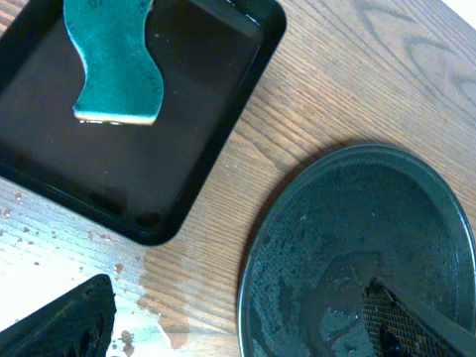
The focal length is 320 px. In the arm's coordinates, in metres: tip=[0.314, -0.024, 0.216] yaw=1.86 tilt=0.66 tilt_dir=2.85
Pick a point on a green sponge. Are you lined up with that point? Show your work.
Green sponge: pixel (121, 97)
Where the gripper would land if lowered vertically: (144, 232)
Gap right in the picture ≈ -0.025 m
Gap up in the picture ≈ 0.115 m
Picture right, in the arm's axes = (cos(yaw), sin(yaw)) = (cos(1.86), sin(1.86)) = (-0.285, 0.958)
Picture up, in the arm's axes = (-sin(yaw), cos(yaw)) = (-0.958, -0.285)
Move = gap right * picture right + gap up * picture up = -0.025 * (-0.285, 0.958) + 0.115 * (-0.958, -0.285) = (-0.103, -0.057) m
Target = tip + move = (0.314, -0.024) + (-0.103, -0.057) = (0.211, -0.081) m
Length of the move = sqrt((-0.103)^2 + (-0.057)^2) = 0.118 m
Lined up (within 0.02 m)? 0.118 >= 0.02, so no
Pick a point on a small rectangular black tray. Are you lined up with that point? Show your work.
Small rectangular black tray: pixel (123, 173)
Where the gripper would land if lowered vertically: (144, 232)
Gap right in the picture ≈ -0.019 m
Gap up in the picture ≈ 0.054 m
Picture right, in the arm's axes = (cos(yaw), sin(yaw)) = (cos(1.86), sin(1.86)) = (-0.285, 0.958)
Picture up, in the arm's axes = (-sin(yaw), cos(yaw)) = (-0.958, -0.285)
Move = gap right * picture right + gap up * picture up = -0.019 * (-0.285, 0.958) + 0.054 * (-0.958, -0.285) = (-0.046, -0.034) m
Target = tip + move = (0.314, -0.024) + (-0.046, -0.034) = (0.268, -0.058) m
Length of the move = sqrt((-0.046)^2 + (-0.034)^2) = 0.057 m
Lined up (within 0.02 m)? 0.057 >= 0.02, so no
